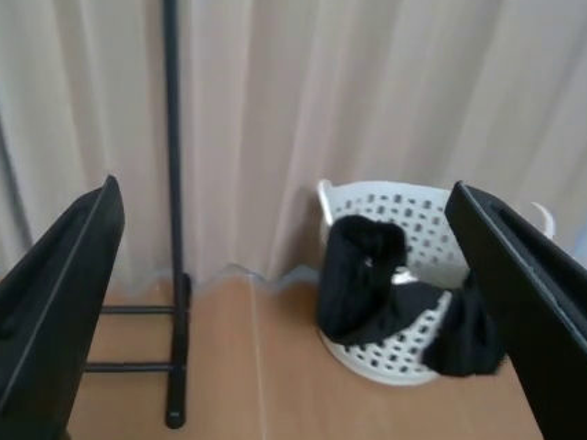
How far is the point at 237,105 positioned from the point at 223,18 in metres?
0.188

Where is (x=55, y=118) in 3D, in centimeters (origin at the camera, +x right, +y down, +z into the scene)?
(-49.2, -20.9, 87.7)

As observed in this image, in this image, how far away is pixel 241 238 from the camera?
1185 millimetres

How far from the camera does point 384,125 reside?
100.3cm

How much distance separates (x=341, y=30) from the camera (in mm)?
863

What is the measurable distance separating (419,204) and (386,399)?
0.468 meters

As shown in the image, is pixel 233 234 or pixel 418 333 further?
pixel 233 234

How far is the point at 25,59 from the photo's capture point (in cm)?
78.3

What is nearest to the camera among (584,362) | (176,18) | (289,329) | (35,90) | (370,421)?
(584,362)

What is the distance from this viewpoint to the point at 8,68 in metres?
0.772

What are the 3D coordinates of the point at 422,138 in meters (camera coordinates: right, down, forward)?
(0.291, -0.187, 1.047)

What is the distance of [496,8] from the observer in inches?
34.02

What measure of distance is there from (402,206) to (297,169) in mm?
303

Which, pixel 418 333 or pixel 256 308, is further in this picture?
pixel 256 308

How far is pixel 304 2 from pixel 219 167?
15.27 inches

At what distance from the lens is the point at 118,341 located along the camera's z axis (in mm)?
1007

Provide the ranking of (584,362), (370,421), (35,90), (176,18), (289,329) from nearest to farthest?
(584,362) < (176,18) < (35,90) < (370,421) < (289,329)

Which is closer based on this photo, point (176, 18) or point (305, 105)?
point (176, 18)

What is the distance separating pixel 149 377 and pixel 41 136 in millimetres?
560

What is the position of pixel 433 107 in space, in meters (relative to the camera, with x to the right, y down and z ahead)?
(0.301, -0.243, 0.996)

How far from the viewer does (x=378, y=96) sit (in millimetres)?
948

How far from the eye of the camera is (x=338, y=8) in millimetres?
830

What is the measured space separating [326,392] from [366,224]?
40.0cm
